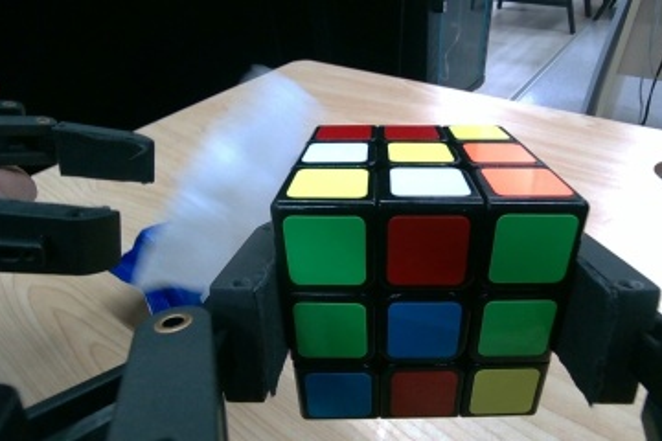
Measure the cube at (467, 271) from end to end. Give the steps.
Real size ≈ 5.3 cm
Endpoints: (278, 271), (572, 271)
Apparent size = 572 - 278 = 294 px
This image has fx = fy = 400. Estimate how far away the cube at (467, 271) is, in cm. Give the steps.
Depth = focal length × real size / apparent size = 400 × 5.3 / 294 = 7.2 cm
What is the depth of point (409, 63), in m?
1.415
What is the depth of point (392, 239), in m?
0.066
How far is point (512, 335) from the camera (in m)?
0.077
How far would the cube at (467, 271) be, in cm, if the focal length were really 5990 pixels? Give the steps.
Depth = focal length × real size / apparent size = 5990 × 5.3 / 294 = 108.0 cm
